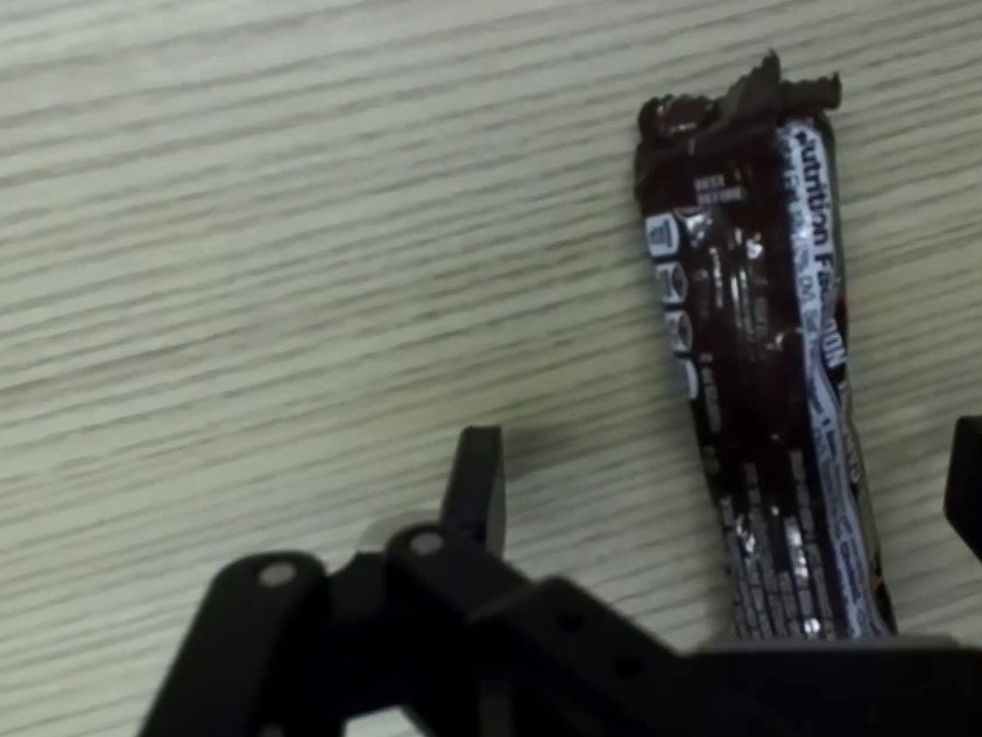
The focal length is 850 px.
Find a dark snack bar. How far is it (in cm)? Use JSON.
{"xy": [764, 394], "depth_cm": 14.7}
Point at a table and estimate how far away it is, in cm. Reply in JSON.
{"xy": [223, 335], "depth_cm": 15.9}
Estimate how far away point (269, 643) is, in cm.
9.6
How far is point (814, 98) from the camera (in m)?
0.141
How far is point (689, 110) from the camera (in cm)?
14.8
